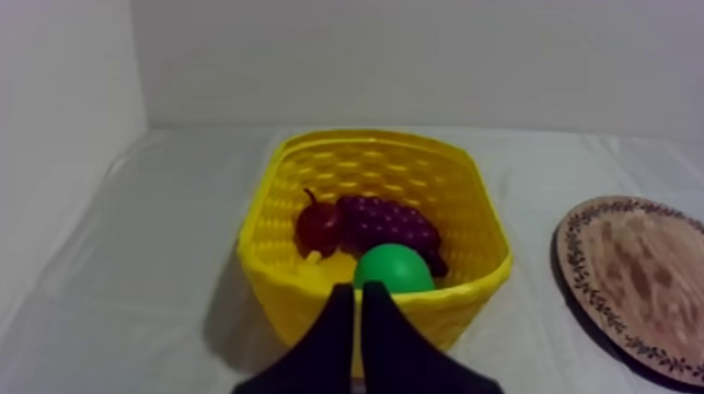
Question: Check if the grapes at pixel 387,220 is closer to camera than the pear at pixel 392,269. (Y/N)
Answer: N

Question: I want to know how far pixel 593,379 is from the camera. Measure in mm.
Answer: 305 millimetres or so.

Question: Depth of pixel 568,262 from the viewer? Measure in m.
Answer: About 0.418 metres from the camera.

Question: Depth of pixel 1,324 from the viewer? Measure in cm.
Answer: Depth: 31.6 centimetres.

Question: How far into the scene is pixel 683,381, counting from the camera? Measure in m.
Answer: About 0.267 metres.

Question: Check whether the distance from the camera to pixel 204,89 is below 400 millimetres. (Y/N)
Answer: N

